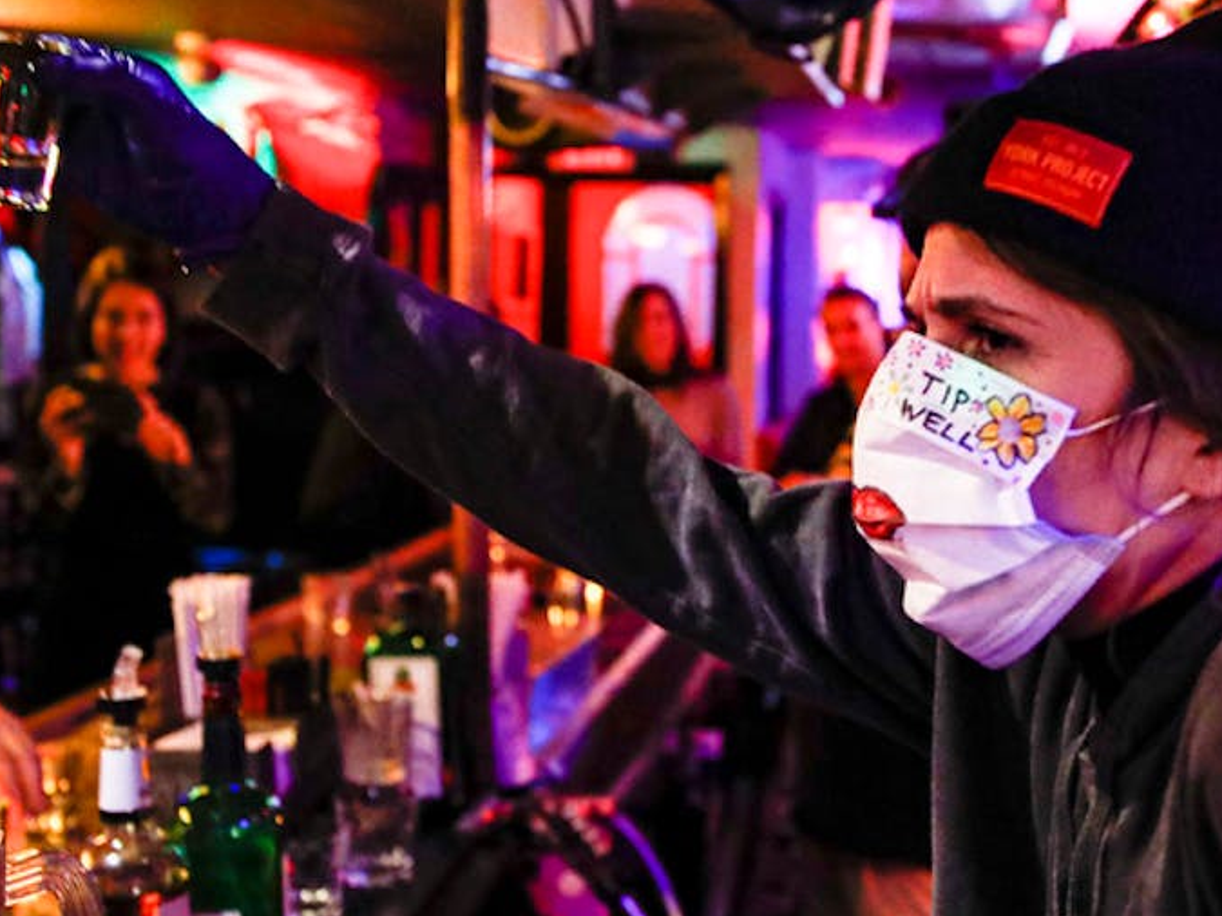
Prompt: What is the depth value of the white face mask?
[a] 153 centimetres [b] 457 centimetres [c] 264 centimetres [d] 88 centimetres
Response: [d] 88 centimetres

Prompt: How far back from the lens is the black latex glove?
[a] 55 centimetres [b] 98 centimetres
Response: [b] 98 centimetres

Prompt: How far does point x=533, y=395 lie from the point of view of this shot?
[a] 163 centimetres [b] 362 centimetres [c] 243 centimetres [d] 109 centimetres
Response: [d] 109 centimetres

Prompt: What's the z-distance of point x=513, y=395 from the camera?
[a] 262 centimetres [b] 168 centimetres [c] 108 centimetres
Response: [c] 108 centimetres

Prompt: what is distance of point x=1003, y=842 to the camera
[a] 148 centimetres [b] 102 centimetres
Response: [b] 102 centimetres

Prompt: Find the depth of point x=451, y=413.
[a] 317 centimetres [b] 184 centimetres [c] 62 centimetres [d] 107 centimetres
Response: [d] 107 centimetres

